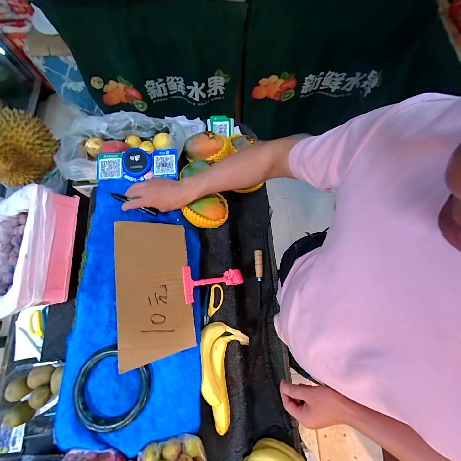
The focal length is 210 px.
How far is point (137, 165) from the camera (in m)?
0.585
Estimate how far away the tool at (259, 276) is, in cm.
65.8
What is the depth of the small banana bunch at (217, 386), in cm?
49.4
